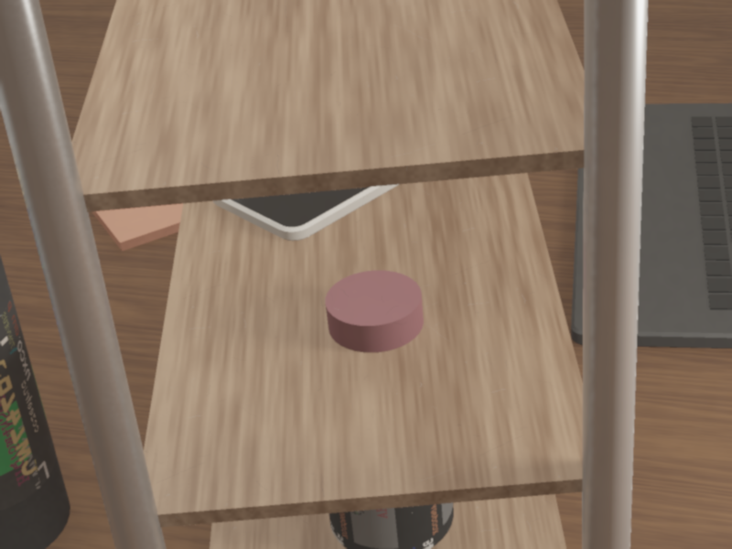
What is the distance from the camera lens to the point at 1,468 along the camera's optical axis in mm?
715

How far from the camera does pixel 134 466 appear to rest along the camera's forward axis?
0.522 metres

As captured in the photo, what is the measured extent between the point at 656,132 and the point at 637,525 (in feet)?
1.396

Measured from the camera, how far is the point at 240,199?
73.2 cm

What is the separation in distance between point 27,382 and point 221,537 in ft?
0.442

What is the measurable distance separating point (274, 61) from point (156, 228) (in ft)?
1.639

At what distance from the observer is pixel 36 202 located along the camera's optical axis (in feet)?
1.487

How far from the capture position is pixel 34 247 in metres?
1.027

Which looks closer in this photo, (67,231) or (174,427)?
(67,231)

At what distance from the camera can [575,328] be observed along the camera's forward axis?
0.866 meters

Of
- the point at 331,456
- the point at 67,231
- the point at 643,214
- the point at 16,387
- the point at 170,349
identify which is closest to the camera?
the point at 67,231

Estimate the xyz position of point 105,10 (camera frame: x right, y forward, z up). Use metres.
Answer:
(-0.270, 1.409, 0.274)

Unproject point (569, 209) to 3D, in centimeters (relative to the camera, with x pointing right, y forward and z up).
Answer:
(15.1, 100.8, 4.9)

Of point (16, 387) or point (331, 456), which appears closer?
point (331, 456)

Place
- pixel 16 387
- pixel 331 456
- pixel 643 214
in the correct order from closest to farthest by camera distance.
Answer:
1. pixel 331 456
2. pixel 16 387
3. pixel 643 214

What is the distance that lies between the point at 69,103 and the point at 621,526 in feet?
2.693

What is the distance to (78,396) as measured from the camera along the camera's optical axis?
0.502 m

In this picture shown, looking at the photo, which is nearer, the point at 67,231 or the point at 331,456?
the point at 67,231

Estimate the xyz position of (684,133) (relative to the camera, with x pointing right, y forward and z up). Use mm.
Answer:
(250, 1064, 111)

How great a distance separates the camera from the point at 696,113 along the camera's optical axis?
1089 mm

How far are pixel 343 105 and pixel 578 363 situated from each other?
0.398 meters

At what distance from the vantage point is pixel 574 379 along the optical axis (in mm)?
594

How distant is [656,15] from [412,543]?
2.420ft
